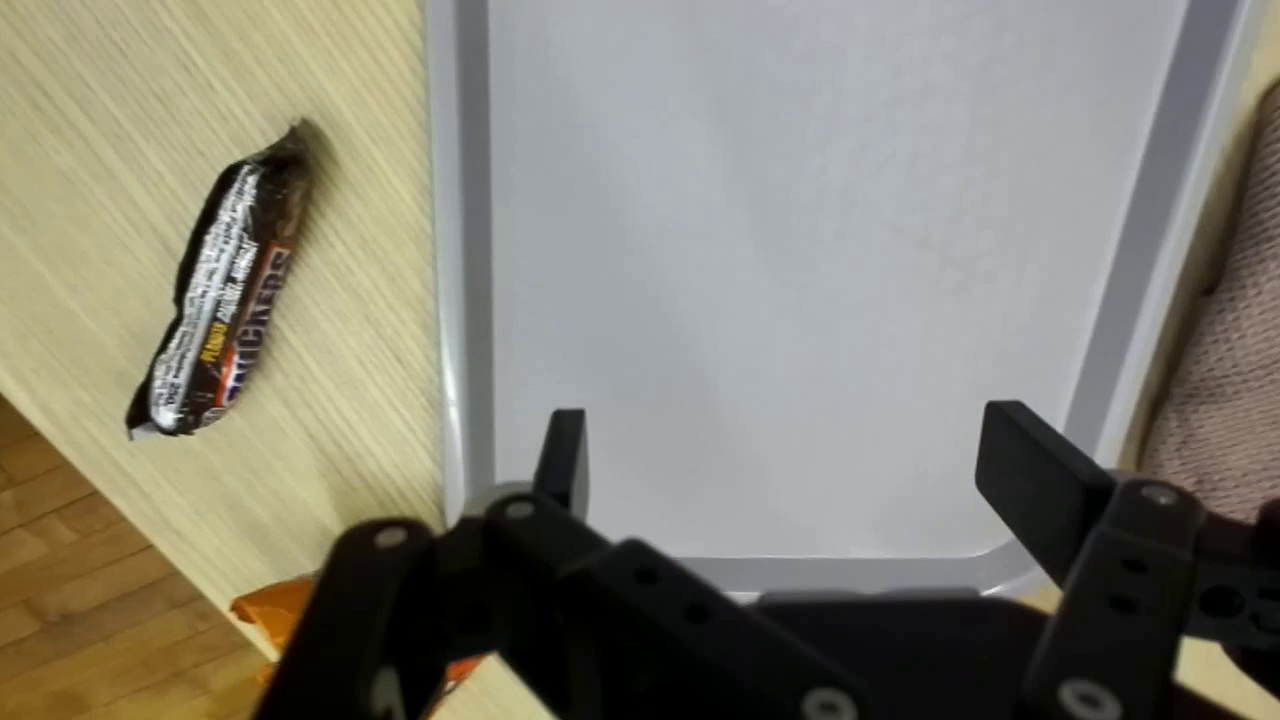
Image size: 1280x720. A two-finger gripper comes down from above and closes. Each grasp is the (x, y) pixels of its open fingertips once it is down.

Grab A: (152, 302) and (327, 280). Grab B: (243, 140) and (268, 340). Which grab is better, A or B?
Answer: A

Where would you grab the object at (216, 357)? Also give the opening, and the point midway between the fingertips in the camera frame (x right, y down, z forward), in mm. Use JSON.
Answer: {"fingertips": [[172, 261], [297, 319]], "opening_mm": 50, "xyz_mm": [-164, -24, 291]}

